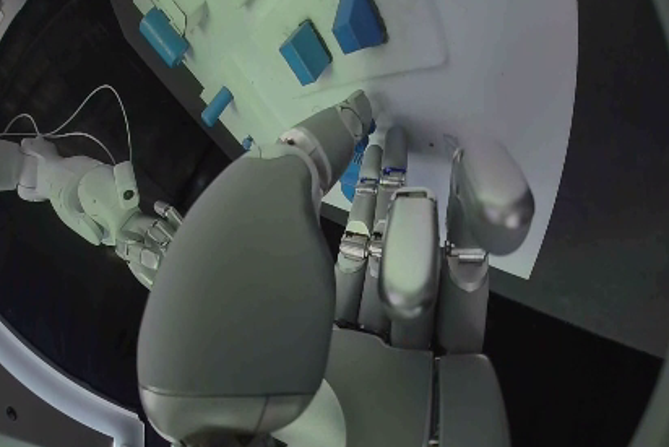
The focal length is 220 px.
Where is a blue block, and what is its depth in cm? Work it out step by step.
Location: (304, 51)
Edges: (293, 33), (319, 74)
Apparent span = sqrt((319 - 293)**2 + (74 - 33)**2) = 49 px
Physical span ~ 2.1 cm
Depth = focal length * physical span / apparent span = 220 * 2.1 / 49 = 9.4 cm
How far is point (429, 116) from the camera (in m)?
0.108
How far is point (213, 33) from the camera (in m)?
0.176
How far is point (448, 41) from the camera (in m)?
0.072
